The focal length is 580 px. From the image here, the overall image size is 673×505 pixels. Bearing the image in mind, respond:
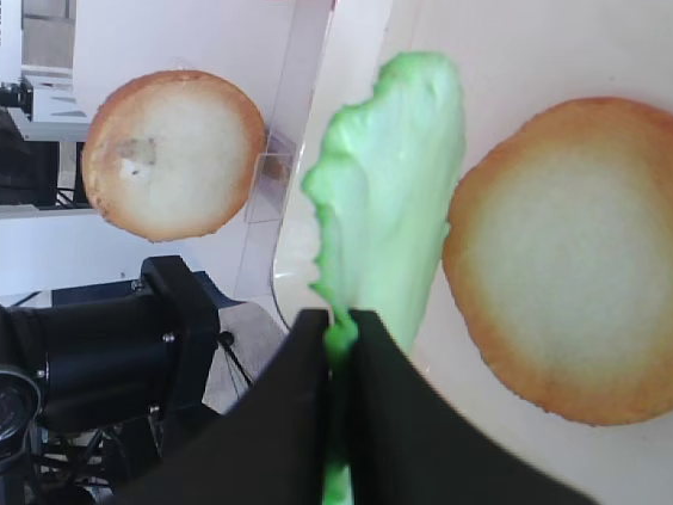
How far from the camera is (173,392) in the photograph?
464mm

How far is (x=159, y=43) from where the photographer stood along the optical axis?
45.5 centimetres

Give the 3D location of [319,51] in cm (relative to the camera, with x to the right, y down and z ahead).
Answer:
(-0.9, -10.0, 28.6)

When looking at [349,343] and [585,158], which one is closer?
[349,343]

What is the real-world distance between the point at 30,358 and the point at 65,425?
2.62 inches

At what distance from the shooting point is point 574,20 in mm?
188

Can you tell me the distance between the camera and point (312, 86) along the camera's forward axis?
29.0 centimetres

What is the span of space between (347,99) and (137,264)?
2.772 ft

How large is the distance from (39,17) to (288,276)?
308.5 centimetres

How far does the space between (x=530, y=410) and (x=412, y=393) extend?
0.15m

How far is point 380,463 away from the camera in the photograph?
0.220 feet

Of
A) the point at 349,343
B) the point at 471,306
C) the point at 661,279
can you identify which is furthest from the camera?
the point at 471,306

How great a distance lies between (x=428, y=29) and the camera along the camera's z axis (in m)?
0.24

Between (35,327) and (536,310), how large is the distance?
359 millimetres

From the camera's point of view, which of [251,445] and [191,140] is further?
[191,140]

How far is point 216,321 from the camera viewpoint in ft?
1.49

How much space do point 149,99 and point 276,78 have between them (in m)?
0.07

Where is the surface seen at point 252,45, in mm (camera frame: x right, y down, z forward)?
(-50, -124, 345)

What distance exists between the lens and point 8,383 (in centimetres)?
37.9

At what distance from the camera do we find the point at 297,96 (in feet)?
0.99

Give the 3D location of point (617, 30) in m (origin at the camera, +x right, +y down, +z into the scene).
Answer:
(0.086, -0.068, 0.177)

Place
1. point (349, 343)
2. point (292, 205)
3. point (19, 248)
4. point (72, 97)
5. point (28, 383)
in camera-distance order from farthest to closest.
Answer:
point (72, 97), point (19, 248), point (28, 383), point (292, 205), point (349, 343)

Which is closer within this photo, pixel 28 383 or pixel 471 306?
pixel 471 306
